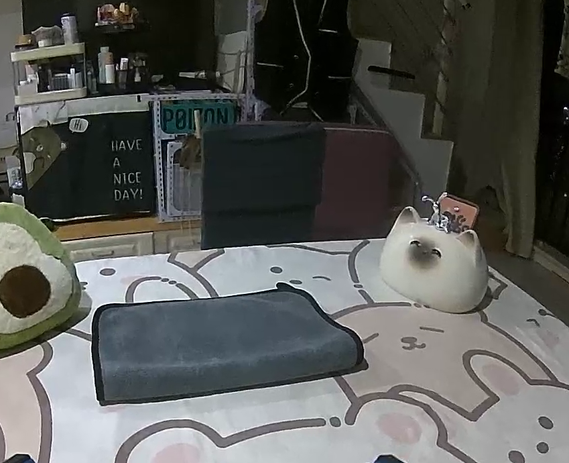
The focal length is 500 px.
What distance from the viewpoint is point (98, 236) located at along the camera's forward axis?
7.255 feet

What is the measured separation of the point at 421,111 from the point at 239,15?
3.407 feet

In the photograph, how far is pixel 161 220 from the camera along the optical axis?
2350 mm

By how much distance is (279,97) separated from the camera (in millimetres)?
2247

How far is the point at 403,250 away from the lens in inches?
29.31

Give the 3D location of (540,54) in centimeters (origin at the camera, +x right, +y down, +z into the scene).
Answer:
(163.4, -119.0, 275.4)

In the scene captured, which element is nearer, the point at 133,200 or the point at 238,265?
the point at 238,265

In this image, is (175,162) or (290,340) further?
(175,162)

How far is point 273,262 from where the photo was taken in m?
0.820

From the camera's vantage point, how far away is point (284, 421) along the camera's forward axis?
47.4cm

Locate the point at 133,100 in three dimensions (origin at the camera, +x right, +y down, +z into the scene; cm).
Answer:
(-64.9, -60.9, 214.2)

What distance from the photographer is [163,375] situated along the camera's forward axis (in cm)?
48.5

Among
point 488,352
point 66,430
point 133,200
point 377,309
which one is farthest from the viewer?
point 133,200

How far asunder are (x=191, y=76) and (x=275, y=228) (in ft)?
4.046

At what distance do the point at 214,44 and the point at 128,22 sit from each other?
56.9 centimetres

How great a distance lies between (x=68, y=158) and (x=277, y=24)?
1.120m

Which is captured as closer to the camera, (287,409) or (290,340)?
(287,409)

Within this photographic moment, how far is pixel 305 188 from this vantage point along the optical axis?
1572mm

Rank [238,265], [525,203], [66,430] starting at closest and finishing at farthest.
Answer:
[66,430], [238,265], [525,203]

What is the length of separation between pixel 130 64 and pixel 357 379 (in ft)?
6.465

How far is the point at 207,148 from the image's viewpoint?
4.552ft

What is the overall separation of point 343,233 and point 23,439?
210.0cm

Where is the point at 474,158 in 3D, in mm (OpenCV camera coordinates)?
(1316, -553, 3297)
